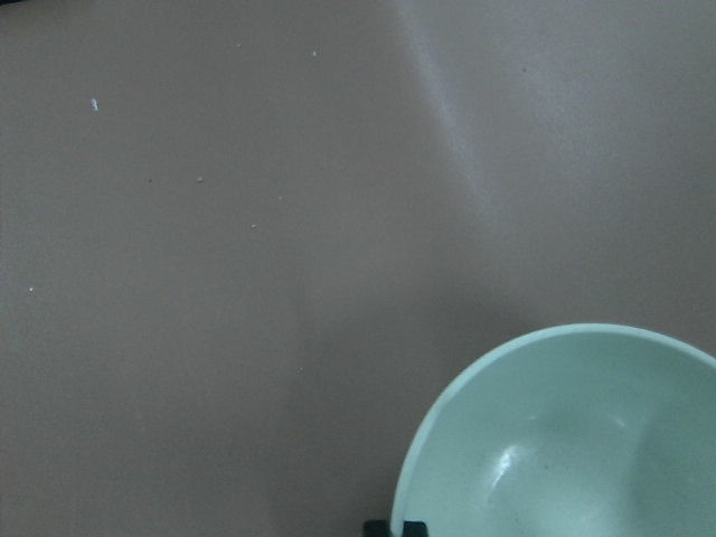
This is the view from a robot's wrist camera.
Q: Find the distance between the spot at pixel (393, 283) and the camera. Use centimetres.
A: It's 22.8 centimetres away.
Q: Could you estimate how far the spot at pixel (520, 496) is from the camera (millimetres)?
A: The spot at pixel (520, 496) sits about 195 millimetres away.
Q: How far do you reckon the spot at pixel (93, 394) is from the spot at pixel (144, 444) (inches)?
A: I get 1.2 inches.
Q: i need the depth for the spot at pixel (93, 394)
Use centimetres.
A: It's roughly 21.2 centimetres from the lens.
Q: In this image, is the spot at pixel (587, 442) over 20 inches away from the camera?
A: no
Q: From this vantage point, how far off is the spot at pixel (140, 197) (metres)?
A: Close to 0.241 metres.
